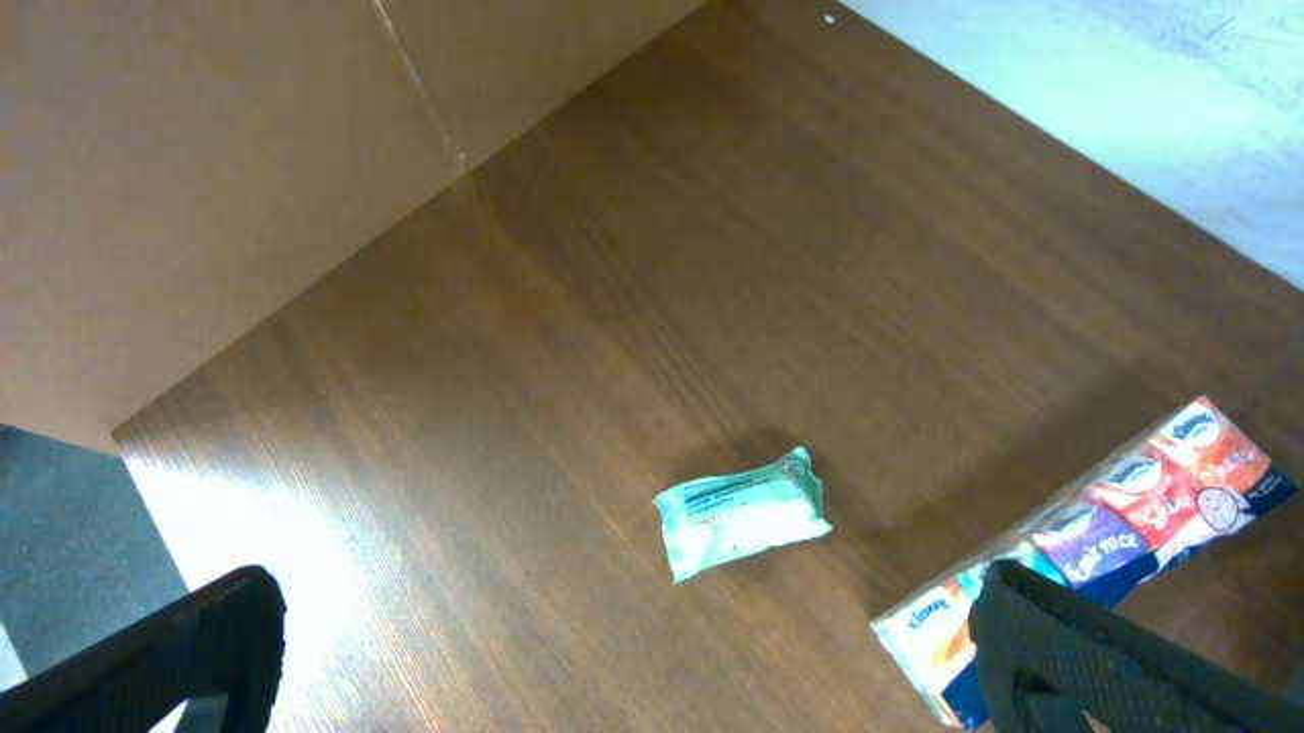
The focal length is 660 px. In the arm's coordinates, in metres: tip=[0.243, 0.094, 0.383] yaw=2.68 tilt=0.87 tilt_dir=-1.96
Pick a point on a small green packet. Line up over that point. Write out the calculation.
Small green packet: at (736, 516)
Where the gripper would land: (699, 647)
Error right in the picture ≈ 0.027 m
Error up in the picture ≈ 0.083 m
Picture right, in the arm's axes = (cos(yaw), sin(yaw)) = (cos(2.68), sin(2.68)) = (-0.895, 0.445)
Picture up, in the arm's axes = (-sin(yaw), cos(yaw)) = (-0.445, -0.895)
Move = error right × picture right + error up × picture up = 0.027 × (-0.895, 0.445) + 0.083 × (-0.445, -0.895) = (-0.061, -0.062) m
Goal = tip + move = (0.243, 0.094) + (-0.061, -0.062) = (0.182, 0.032) m
Distance to move = √((-0.061)² + (-0.062)²) = 0.087 m
Lined up before the move (within 0.02 m)? 0.087 ≥ 0.02, so no
